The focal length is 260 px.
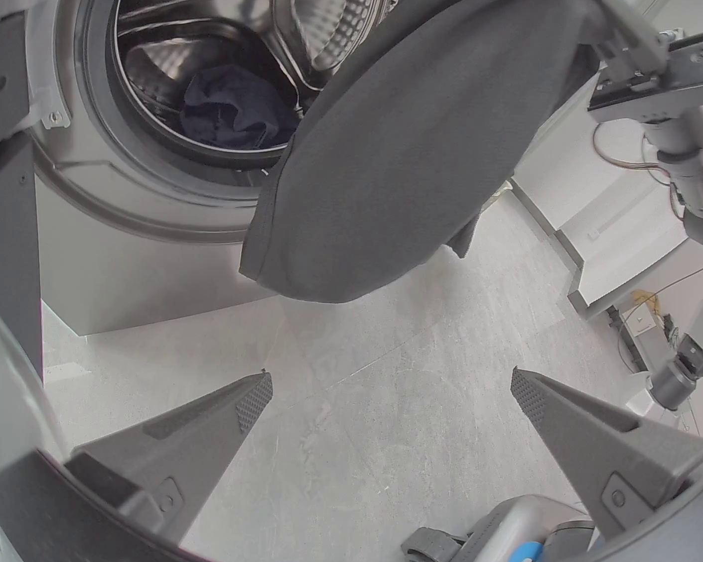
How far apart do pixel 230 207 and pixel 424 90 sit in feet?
0.835

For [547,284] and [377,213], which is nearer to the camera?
[377,213]

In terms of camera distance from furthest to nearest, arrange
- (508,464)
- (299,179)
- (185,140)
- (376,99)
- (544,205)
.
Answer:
(544,205) → (508,464) → (185,140) → (299,179) → (376,99)

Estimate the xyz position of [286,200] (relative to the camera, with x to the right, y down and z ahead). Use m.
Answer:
(-0.039, -0.047, 0.148)

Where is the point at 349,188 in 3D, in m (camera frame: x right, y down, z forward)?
(-0.002, -0.049, 0.134)

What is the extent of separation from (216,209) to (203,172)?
0.149ft

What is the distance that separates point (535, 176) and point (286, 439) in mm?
2517

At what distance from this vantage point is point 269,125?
0.313 metres

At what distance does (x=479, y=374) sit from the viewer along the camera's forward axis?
0.714 m

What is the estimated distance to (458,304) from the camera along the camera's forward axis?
0.836m

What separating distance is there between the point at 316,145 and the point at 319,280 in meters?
0.083

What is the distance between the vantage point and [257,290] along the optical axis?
0.509m

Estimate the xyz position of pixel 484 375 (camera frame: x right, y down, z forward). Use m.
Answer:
(0.398, 0.302, 0.718)

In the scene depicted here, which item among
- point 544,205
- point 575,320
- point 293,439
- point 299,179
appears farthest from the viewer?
point 544,205

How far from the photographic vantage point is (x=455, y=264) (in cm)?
95.0

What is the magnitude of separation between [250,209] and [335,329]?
365mm

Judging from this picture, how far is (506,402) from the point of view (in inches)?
27.38

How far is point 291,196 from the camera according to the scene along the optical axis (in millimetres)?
146

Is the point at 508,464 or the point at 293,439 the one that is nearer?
the point at 293,439

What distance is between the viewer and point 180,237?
0.280 m

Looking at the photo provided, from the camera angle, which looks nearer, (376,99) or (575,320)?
(376,99)

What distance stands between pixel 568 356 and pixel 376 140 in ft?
4.723

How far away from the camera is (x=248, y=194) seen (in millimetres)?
278
